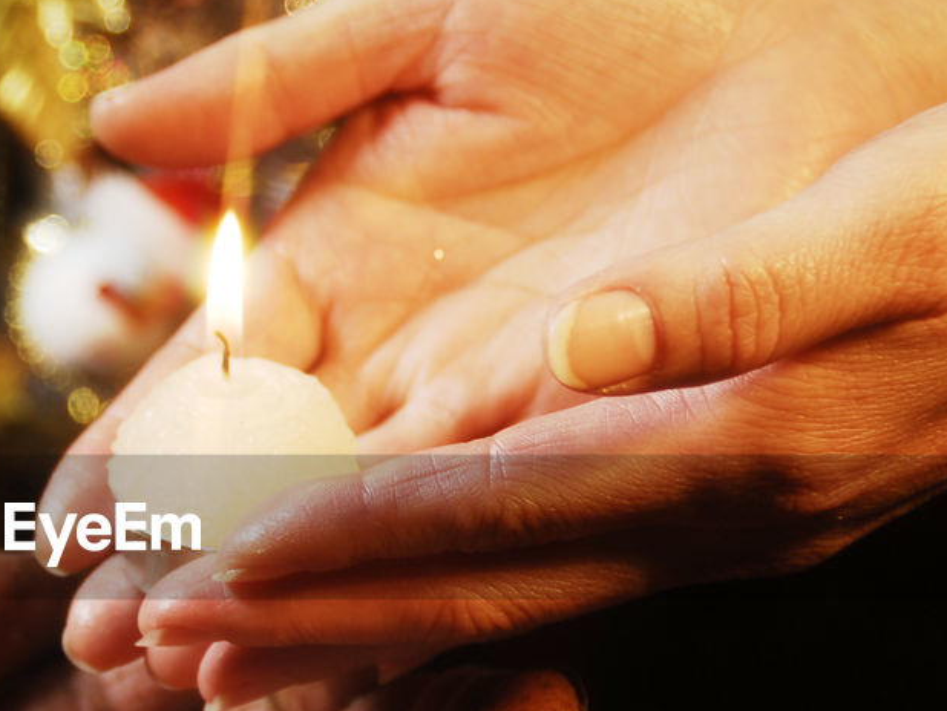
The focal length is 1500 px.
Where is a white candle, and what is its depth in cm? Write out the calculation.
Position in the image: (229, 422)
Edges: (206, 546), (233, 213)
Size in pixels = sqrt((233 - 206)^2 + (546 - 213)^2) = 334 px
Actual size ≈ 5.6 cm
Depth = focal length * actual size / size in pixels = 1500 * 5.6 / 334 = 25.1 cm
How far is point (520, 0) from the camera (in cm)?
29.3
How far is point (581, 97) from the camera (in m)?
0.300
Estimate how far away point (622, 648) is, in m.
0.352
